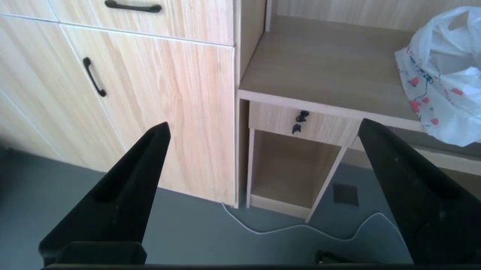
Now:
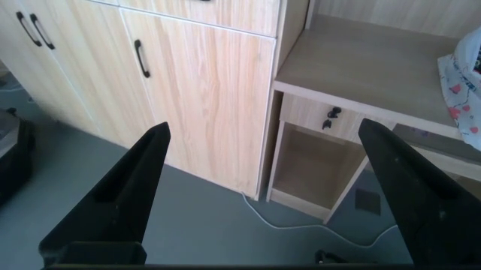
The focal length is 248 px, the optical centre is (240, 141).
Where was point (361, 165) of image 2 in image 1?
[336, 162]
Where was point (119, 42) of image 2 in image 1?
[66, 61]
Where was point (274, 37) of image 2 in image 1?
[232, 45]
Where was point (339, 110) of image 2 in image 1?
[307, 113]
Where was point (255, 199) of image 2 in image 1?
[235, 206]
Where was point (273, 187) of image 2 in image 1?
[252, 193]
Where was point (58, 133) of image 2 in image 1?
[12, 162]
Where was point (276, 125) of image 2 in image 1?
[246, 133]
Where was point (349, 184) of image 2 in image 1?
[325, 183]
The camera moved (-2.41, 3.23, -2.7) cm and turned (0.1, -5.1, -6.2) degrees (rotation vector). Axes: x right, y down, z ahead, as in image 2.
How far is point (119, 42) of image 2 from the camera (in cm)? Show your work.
Match in image 1: (66, 61)
Lens distortion: small
Without the rotation = (66, 61) rotated by (-0.1, 5.1, 6.2) degrees = (106, 50)
Parallax in x = 106 - 119 = -13 px
Pixels from centre = 106 - 240 = -134 px
Depth = (focal length * move right - pixels from centre * move ahead) / parallax = (248 * (-2.41) - (-134) * (-2.7)) / (-13) = (-597.68 - 361.8) / (-13) = -959.48 / (-13) = 73.8 cm
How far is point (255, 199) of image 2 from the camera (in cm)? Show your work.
Match in image 1: (235, 206)
Lens distortion: small
Without the rotation = (235, 206) rotated by (-0.1, 5.1, 6.2) degrees = (250, 207)
Parallax in y = 207 - 199 = 8 px, too small to triangulate
Depth ≈ 110.2 cm
